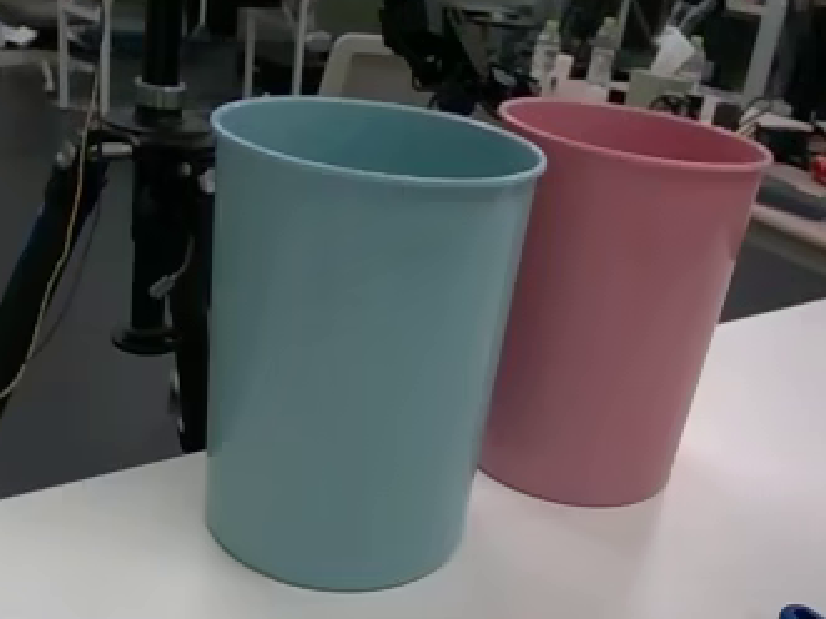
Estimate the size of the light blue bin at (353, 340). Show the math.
Real size ≈ 26.8 cm
Opposite edges: (368, 591), (378, 104)
Size in pixels = √((378 - 368)² + (591 - 104)²) = 487 px
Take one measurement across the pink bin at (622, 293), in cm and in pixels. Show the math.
Real size ≈ 27.1 cm
Opposite edges: (522, 494), (642, 108)
Size in pixels = √((642 - 522)² + (494 - 108)²) = 404 px
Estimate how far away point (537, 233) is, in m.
0.557
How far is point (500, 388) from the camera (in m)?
0.610
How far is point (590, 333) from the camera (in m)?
0.562
